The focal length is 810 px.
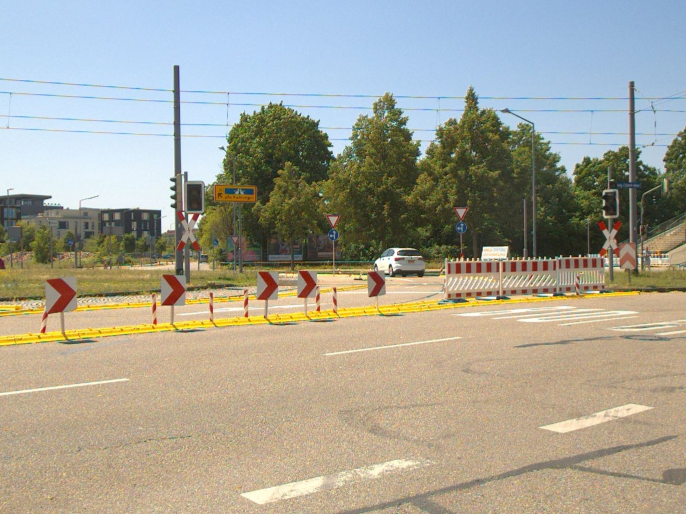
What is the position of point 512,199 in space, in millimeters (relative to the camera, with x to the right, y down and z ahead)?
(11606, -3758, 55211)

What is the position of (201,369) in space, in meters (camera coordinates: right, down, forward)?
(-1.66, 1.25, 9.49)

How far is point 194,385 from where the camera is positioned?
8511 mm

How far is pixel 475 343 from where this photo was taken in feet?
39.7

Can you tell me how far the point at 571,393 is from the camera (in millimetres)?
8146

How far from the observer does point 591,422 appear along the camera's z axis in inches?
272

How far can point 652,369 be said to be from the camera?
9.48m

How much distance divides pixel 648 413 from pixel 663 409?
0.26 m

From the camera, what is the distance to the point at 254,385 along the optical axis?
8451 millimetres

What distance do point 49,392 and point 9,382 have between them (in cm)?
83

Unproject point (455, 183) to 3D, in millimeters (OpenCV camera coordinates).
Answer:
(7903, -4927, 56944)

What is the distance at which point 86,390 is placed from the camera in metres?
8.21

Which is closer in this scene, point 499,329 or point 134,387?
point 134,387

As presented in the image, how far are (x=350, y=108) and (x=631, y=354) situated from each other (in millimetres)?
23682

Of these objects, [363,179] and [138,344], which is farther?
[363,179]

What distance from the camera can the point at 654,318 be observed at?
16.2 m

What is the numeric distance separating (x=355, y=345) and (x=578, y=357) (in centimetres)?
310

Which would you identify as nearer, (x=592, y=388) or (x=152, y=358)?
(x=592, y=388)

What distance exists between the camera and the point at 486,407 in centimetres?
748

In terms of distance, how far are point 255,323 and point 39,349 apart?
14.3 feet

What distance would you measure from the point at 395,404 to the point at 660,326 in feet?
29.0

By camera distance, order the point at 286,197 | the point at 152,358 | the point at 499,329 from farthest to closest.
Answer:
1. the point at 286,197
2. the point at 499,329
3. the point at 152,358

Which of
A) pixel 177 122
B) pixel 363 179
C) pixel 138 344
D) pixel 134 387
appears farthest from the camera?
pixel 363 179
